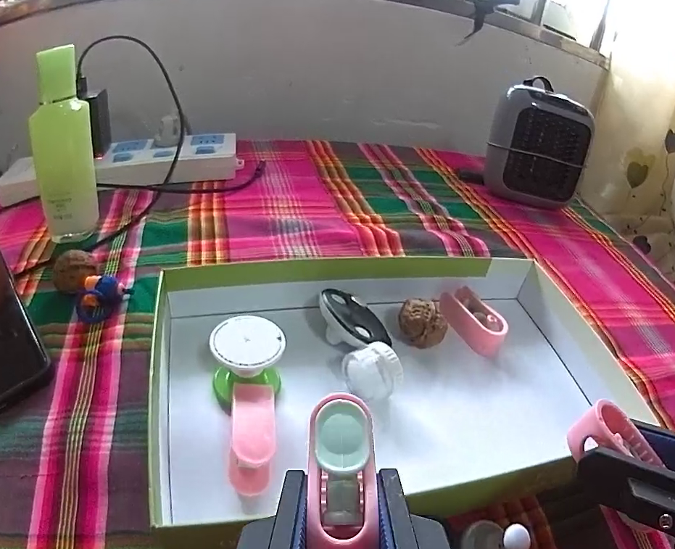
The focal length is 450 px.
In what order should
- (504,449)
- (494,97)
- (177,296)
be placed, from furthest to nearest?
(494,97) > (177,296) > (504,449)

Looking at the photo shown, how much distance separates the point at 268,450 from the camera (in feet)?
0.521

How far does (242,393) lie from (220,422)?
0.90 inches

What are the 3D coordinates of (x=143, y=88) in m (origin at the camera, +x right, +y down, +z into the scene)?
(-0.248, -0.257, 0.515)

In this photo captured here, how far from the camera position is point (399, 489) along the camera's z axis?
98 millimetres

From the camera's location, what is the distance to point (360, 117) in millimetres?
616

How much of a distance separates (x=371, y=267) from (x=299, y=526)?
7.32 inches

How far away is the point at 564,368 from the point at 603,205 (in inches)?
22.57

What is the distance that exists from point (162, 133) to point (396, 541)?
436mm

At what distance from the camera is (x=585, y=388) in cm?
23.7

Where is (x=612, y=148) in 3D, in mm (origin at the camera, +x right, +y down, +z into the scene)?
(465, -244, 651)

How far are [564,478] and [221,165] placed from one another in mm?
375

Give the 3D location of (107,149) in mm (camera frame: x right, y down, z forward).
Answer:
(-232, -139, 406)

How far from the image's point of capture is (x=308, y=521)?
95mm

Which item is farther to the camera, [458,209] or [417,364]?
[458,209]

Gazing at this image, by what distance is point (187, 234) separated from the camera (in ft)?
1.050

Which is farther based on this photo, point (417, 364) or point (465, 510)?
point (417, 364)

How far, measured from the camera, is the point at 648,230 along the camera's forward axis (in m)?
0.667

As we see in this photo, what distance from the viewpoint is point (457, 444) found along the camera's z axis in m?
0.199

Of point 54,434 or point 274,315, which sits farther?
point 274,315

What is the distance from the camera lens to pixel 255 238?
1.074ft

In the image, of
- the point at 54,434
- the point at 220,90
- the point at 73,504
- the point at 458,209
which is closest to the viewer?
the point at 73,504

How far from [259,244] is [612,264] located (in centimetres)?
34.6
